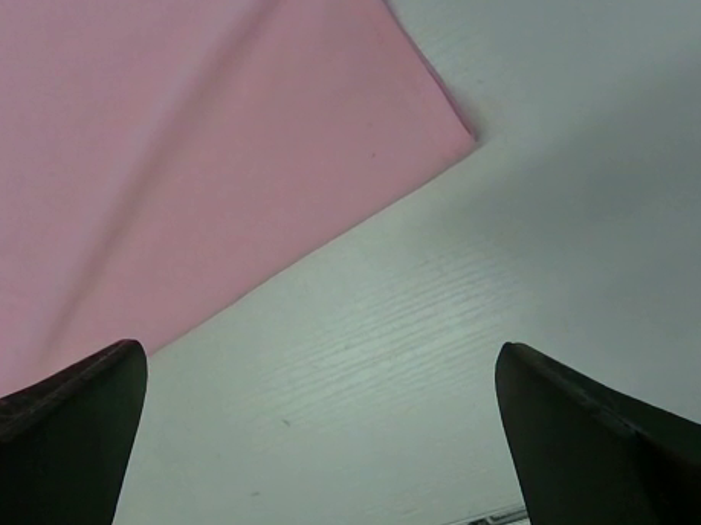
Question: The surface at [675, 237] is how far from the camera in inches? A rough figure will do.
Answer: ~11 inches

Question: Report the point-to-point distance between the surface at [6, 80] and the surface at [663, 139]. Report lengths in inches. A rough figure will do.
Answer: ~14 inches

Question: How much distance separates the camera from the surface at [402, 17] in inches? A rough figure will do.
Answer: ~11 inches

Question: Q: distance between the surface at [675, 237] and the surface at [402, 17] in inches? A rough figure will do.
Answer: ~6 inches

Question: Checking: how far is the surface at [107, 252] from my camera right now in inches? A rough figure will do.
Answer: ~14 inches

Question: Say the depth of the surface at [571, 156]. Report lengths in inches. A rough figure will do.
Answer: ~11 inches

Question: Taking depth into account, what's the distance between the surface at [571, 156] and the surface at [185, 112] in inches? A rough figure will do.
Answer: ~8 inches

Question: Camera distance of the surface at [185, 112] in inches? A rough figure will do.
Answer: ~13 inches

